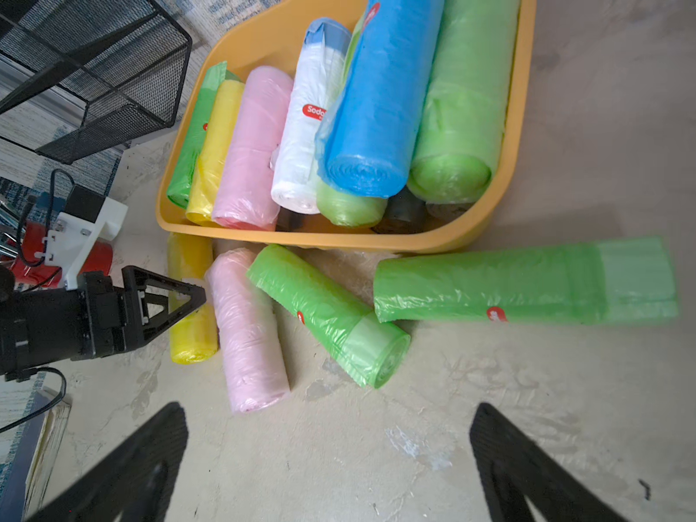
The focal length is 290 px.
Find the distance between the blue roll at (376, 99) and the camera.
Looks like 14.7 cm.
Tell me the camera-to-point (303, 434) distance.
Looks like 24.9 cm.
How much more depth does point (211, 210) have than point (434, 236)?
8.6 cm behind.
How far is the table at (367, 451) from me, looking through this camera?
Roughly 22.2 cm from the viewpoint.
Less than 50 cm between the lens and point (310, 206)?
yes
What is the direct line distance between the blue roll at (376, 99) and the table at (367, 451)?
~22.2 cm
